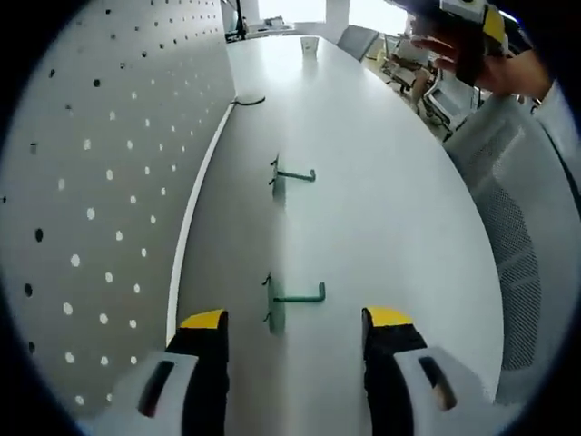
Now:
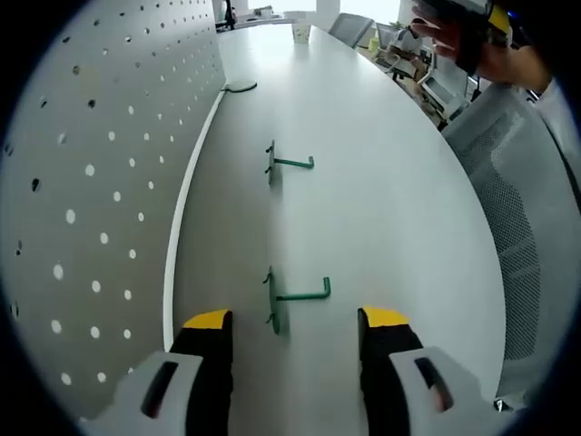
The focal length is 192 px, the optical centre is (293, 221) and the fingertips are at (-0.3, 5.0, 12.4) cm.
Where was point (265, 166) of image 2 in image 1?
[269, 178]
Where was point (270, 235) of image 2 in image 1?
[272, 242]
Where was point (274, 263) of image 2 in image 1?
[274, 268]
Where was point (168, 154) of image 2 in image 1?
[179, 164]
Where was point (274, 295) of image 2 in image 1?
[272, 297]
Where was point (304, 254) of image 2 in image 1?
[303, 260]
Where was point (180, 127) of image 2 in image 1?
[191, 138]
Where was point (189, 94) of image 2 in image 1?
[200, 107]
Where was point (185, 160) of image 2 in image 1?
[195, 170]
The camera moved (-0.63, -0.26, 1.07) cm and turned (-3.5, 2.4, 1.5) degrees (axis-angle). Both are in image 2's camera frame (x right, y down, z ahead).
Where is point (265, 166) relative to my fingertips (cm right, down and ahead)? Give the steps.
Same point in image 1: (269, 178)
Lens distortion: small
Without the rotation = (269, 178) rotated by (3.5, -2.4, -1.5) degrees = (259, 166)
Disparity in x = 259 - 265 = -6 px, too small to triangulate
Depth by eye ≈ 17.7 cm
Right of the camera ≈ -2.6 cm
Down from the camera ≈ -5.3 cm
Offset = (right, down, depth) - fingertips = (-2.6, -5.3, 17.7) - (-0.3, 5.0, 12.4) = (-2.3, -10.3, 5.3) cm
Between the fingers? no
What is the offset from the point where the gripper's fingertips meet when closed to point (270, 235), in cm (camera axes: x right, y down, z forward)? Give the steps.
Same point in image 1: (272, 242)
Lens distortion: small
Without the rotation = (272, 242) rotated by (3.5, -2.4, -1.5) degrees = (264, 231)
Disparity in x = 264 - 270 = -6 px, too small to triangulate
Depth by eye ≈ 14.6 cm
Right of the camera = (x - centre x) × depth / focal length = (270 - 293) × 14.6 / 192 = -1.7 cm
Down from the camera = (y - centre y) × depth / focal length = (235 - 221) × 14.6 / 192 = 1.1 cm
Offset = (right, down, depth) - fingertips = (-1.7, 1.1, 14.6) - (-0.3, 5.0, 12.4) = (-1.4, -3.9, 2.2) cm
Between the fingers? no
